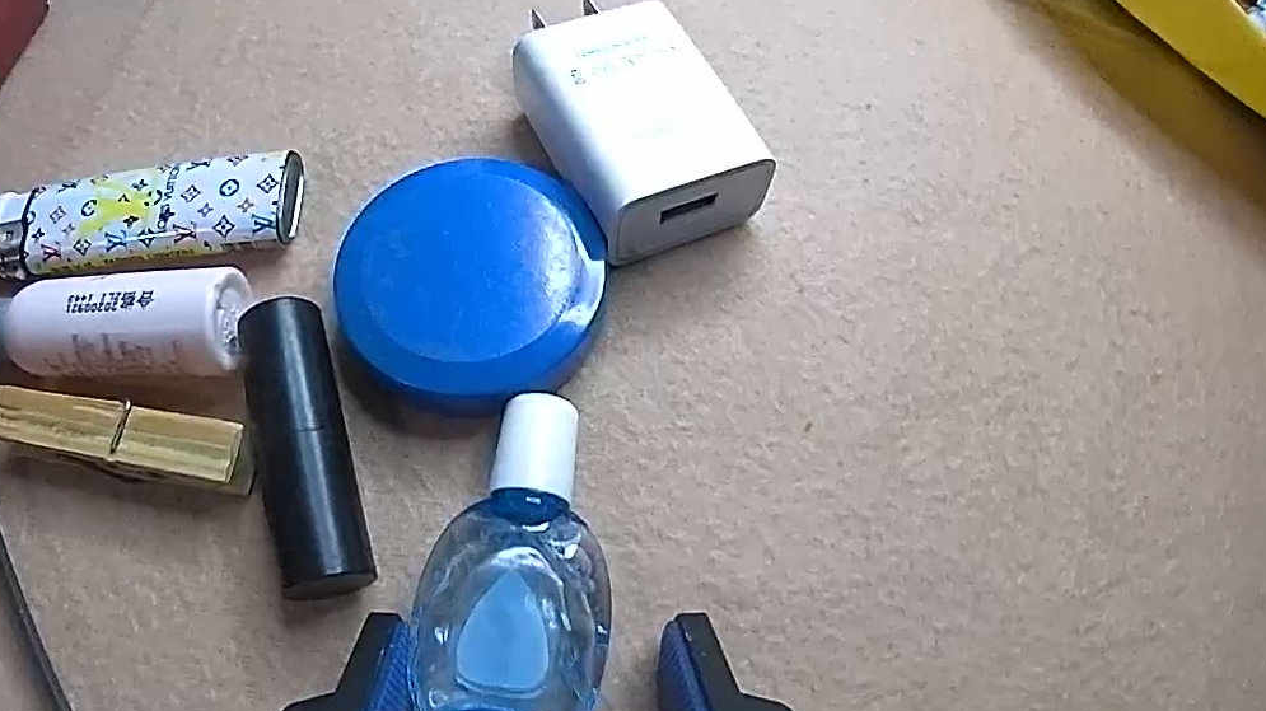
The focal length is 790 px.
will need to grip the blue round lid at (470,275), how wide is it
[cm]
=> 4.8 cm
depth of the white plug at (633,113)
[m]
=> 0.134 m
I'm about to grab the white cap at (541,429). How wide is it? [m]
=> 0.013 m
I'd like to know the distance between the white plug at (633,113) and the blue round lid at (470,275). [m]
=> 0.042 m
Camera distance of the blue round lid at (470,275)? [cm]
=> 13.3 cm
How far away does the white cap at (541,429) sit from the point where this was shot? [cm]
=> 12.6 cm
